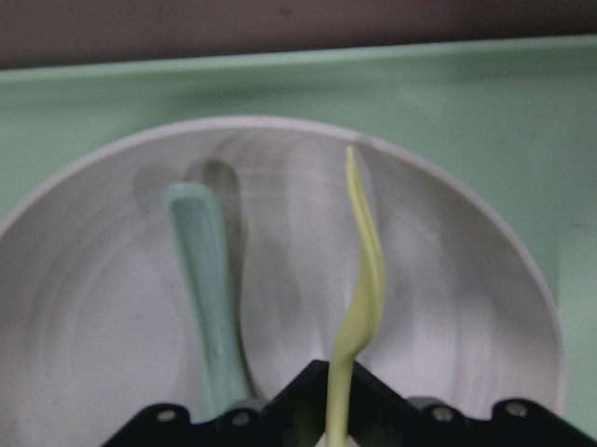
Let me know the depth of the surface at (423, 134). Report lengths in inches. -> It's 5.5 in away.
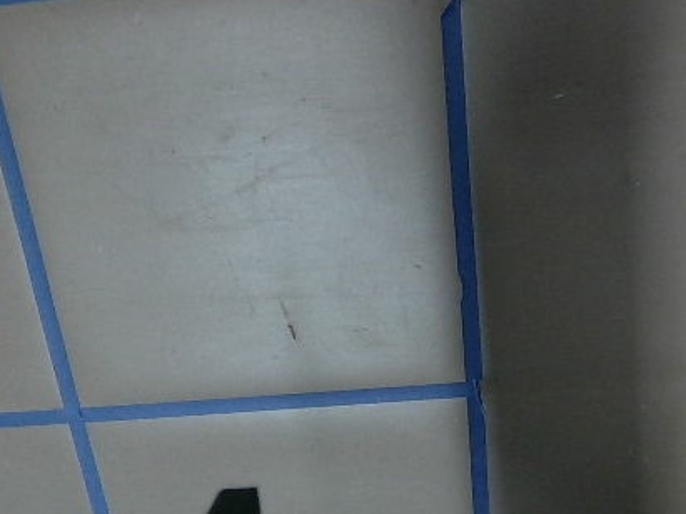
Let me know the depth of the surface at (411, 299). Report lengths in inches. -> It's 17.0 in away.
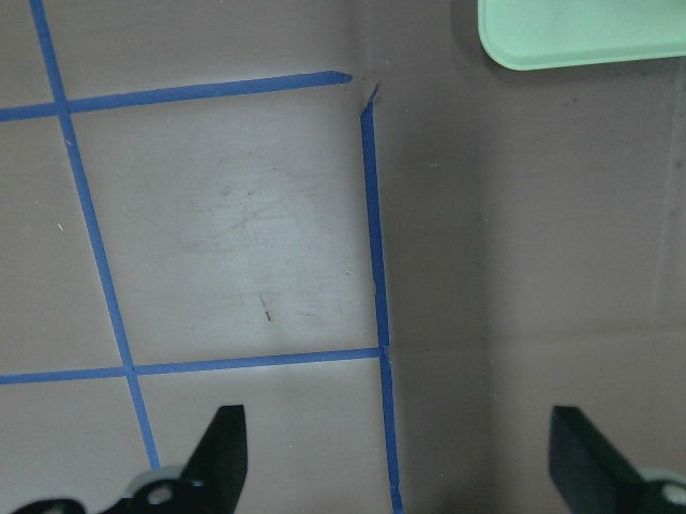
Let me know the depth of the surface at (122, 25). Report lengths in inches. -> It's 14.6 in away.
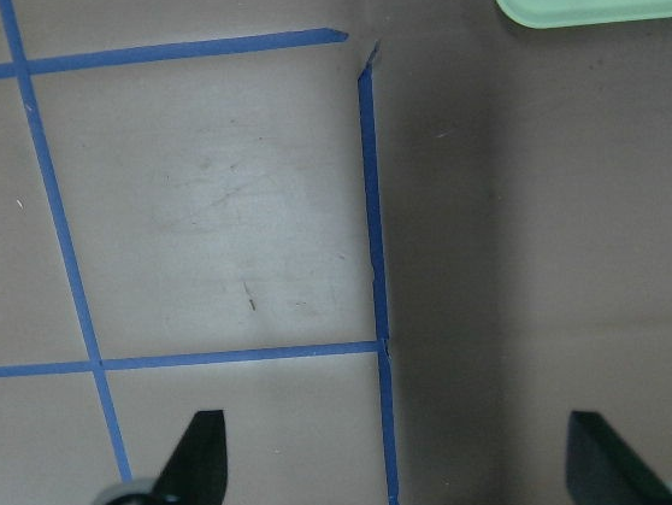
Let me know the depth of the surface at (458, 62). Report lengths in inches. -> It's 15.0 in away.
